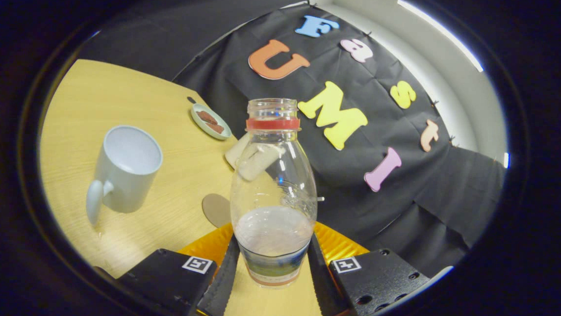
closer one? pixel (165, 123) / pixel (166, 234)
pixel (166, 234)
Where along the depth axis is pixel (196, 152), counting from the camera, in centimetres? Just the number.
42.1
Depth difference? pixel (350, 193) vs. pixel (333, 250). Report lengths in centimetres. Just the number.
72.2
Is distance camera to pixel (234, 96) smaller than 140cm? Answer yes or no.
Yes
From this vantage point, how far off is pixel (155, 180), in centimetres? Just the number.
23.1
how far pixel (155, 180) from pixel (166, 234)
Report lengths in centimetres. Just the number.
12.5
